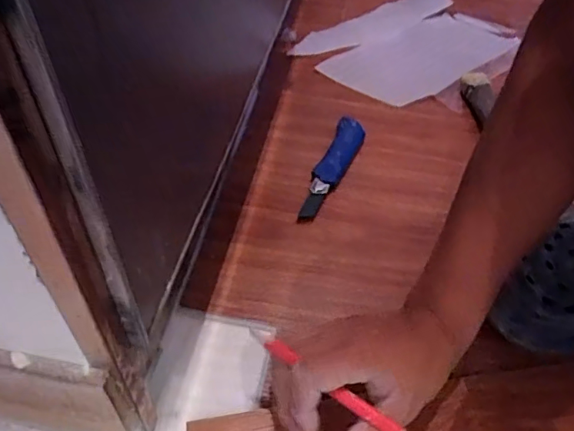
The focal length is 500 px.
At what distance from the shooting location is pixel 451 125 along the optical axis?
663mm

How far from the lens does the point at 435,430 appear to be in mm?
396

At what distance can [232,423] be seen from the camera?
39.5cm

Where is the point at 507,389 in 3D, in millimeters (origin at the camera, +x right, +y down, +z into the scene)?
(186, 146, 419)

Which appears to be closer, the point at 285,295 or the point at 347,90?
the point at 285,295

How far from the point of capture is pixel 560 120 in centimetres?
34.6

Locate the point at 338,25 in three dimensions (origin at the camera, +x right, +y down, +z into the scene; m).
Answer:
(0.084, -0.312, 0.813)

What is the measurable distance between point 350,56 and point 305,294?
1.438 ft

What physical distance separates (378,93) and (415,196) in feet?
0.654

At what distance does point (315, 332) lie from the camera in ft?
1.262

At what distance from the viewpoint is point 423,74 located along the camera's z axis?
72.7 cm

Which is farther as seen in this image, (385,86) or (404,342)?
(385,86)

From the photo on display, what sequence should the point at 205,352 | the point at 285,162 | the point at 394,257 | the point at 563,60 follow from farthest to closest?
the point at 285,162 > the point at 394,257 > the point at 205,352 > the point at 563,60

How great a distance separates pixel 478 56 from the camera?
2.470 ft

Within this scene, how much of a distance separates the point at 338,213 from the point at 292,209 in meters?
0.051

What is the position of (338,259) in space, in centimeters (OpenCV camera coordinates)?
(5.3, 4.5, 50.8)

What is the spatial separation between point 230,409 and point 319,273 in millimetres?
156

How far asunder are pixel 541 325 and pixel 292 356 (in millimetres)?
235

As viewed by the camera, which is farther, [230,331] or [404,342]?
[230,331]

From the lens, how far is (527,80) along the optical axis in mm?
356

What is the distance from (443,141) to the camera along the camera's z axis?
641mm

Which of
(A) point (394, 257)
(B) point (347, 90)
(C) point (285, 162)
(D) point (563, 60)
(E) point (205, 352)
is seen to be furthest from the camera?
(B) point (347, 90)

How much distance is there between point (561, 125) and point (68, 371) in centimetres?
35.9
